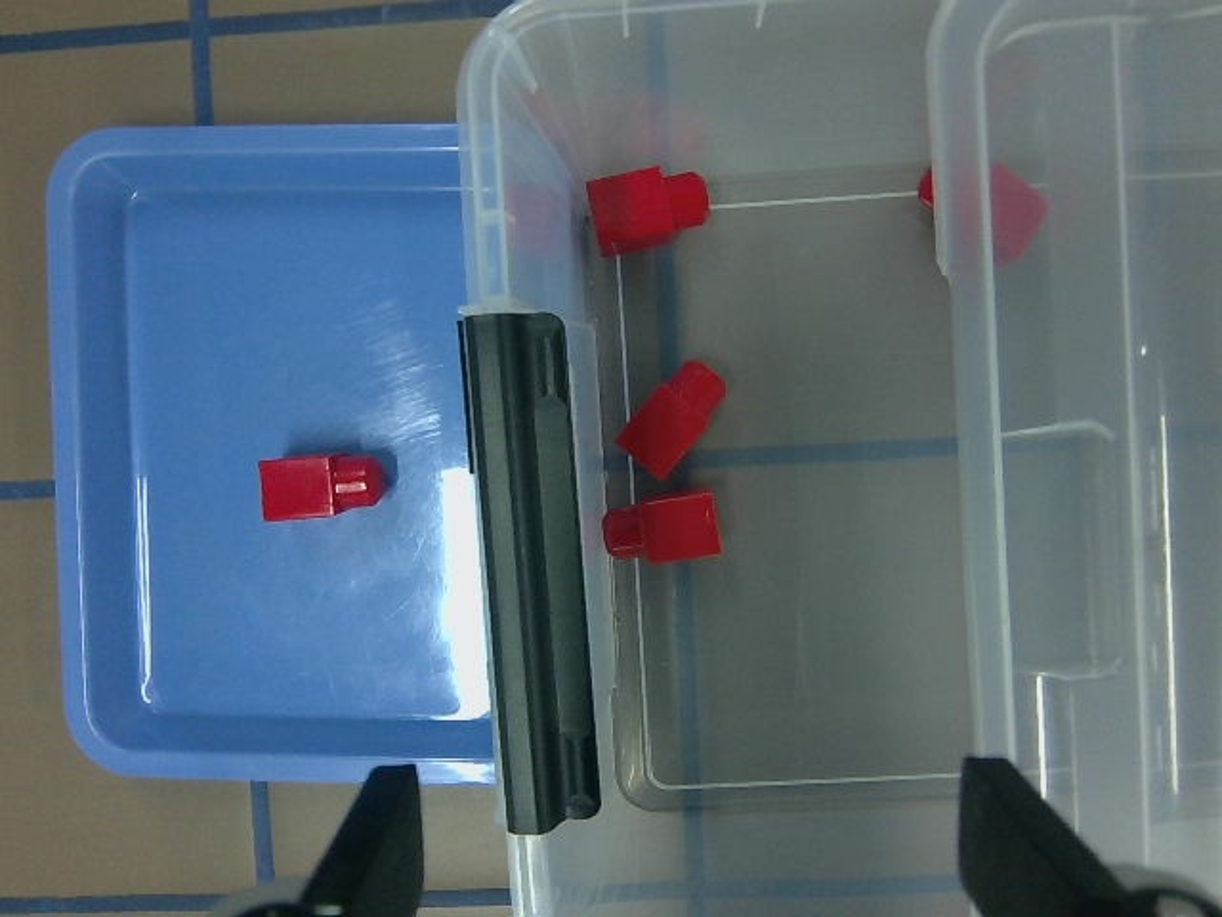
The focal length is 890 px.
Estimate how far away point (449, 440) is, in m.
0.470
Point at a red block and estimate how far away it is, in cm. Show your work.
Pixel: (673, 526)
Endpoints: (655, 499), (666, 561)
Size in the image = sqrt((666 - 655)^2 + (561 - 499)^2) = 63 px
Physical size ≈ 3.0 cm
Distance from the camera = focal length * physical size / size in the image = 890 * 3.0 / 63 = 42.4 cm
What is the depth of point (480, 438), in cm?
29.0
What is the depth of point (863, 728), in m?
0.470
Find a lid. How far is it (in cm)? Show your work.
Pixel: (256, 281)
Endpoints: (255, 129), (280, 778)
Size in the image = sqrt((280 - 255)^2 + (778 - 129)^2) = 649 px
Physical size ≈ 33.1 cm
Distance from the camera = focal length * physical size / size in the image = 890 * 33.1 / 649 = 45.4 cm
